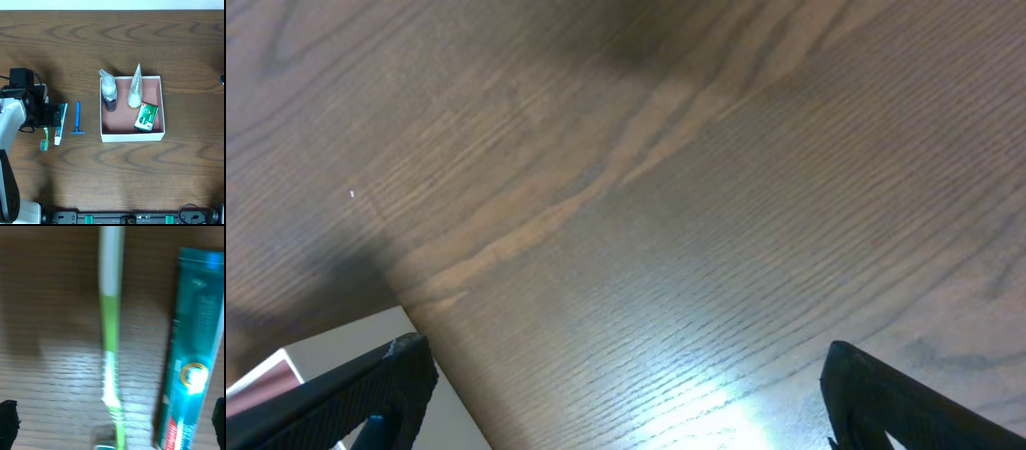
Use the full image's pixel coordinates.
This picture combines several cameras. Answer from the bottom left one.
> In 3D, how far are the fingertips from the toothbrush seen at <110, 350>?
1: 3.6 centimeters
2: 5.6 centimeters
1
